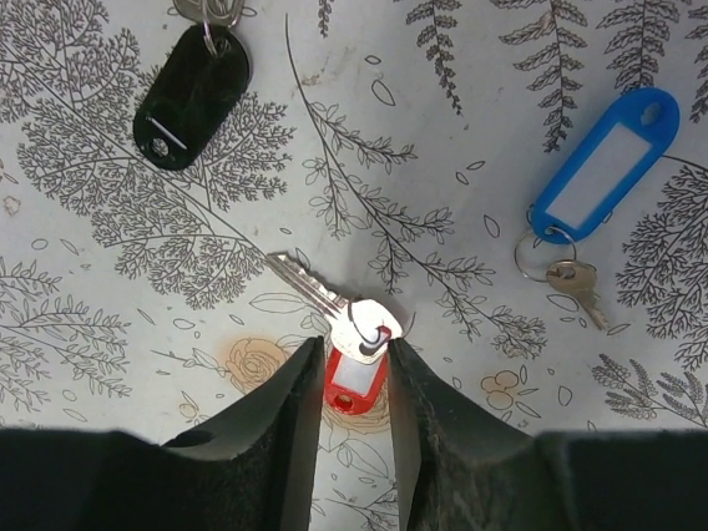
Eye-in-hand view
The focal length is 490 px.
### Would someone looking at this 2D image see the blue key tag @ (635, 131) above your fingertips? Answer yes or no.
yes

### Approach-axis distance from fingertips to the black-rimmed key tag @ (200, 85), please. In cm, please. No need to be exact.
approx. 5 centimeters

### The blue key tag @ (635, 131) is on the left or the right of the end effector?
right

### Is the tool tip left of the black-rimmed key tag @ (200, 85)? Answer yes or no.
no

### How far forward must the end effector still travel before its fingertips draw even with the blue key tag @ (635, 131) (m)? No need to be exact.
approx. 0.03 meters

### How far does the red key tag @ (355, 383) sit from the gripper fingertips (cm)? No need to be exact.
approx. 4 centimeters

